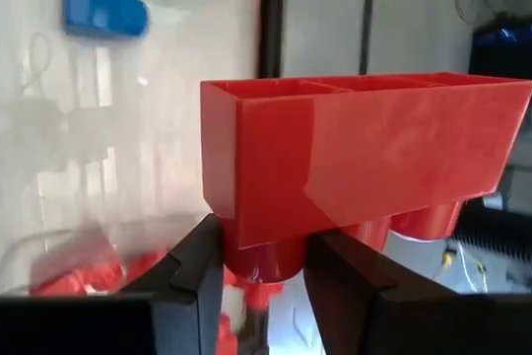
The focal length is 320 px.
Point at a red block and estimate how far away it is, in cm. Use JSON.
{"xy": [338, 152], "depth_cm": 8.0}
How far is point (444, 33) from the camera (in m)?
2.021
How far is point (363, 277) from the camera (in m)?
0.063
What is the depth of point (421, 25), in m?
1.883
